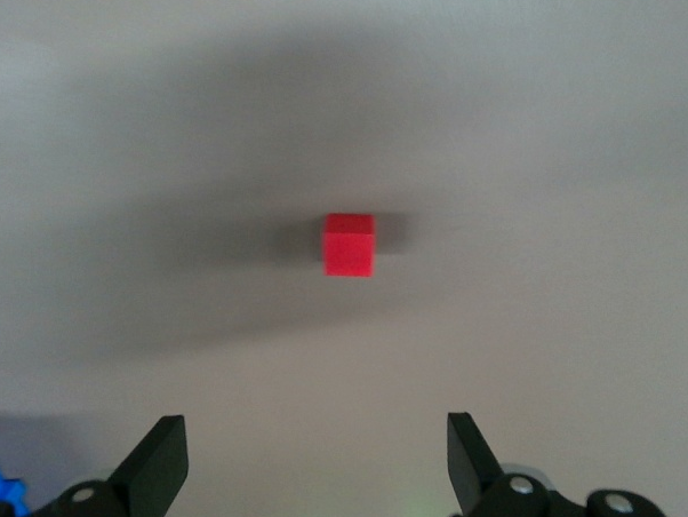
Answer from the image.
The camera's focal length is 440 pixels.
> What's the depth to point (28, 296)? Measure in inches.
The depth is 15.3 inches.
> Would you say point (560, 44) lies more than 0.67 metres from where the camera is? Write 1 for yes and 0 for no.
0
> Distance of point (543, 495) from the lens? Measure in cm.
About 10.0 centimetres from the camera.
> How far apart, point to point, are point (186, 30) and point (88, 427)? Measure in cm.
41.0 centimetres
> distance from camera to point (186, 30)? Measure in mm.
Somewhere near 281 millimetres.
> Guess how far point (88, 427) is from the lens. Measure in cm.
It's roughly 46.6 centimetres from the lens.
